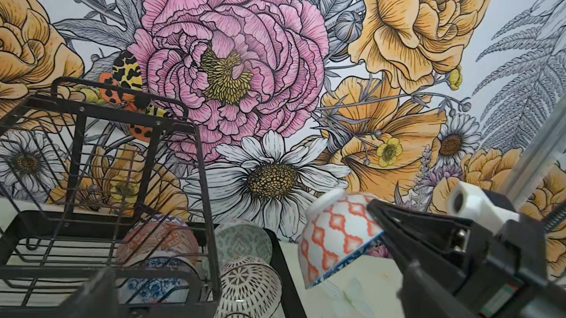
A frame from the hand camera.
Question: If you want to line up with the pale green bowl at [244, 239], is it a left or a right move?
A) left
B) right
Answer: A)

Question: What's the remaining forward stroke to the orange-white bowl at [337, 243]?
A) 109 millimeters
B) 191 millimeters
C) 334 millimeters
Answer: A)

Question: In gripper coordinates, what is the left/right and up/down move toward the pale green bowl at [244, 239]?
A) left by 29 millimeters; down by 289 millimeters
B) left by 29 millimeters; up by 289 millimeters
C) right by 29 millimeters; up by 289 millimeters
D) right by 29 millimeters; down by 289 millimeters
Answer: A)

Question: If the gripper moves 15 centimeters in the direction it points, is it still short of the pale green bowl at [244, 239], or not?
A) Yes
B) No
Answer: A)

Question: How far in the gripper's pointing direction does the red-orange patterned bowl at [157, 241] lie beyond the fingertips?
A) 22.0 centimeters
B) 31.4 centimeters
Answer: A)

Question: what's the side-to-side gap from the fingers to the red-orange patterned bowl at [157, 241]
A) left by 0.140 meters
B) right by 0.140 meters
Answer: A)

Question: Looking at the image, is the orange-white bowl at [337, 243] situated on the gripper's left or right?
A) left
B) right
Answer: B)

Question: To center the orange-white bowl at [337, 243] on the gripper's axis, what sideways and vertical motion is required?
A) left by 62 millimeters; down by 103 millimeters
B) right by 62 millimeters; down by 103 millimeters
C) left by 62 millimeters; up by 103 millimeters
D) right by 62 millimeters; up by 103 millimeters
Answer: B)

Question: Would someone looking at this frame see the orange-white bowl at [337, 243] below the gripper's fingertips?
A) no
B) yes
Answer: A)

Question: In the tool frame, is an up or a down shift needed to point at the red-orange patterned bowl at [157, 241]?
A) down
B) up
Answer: A)

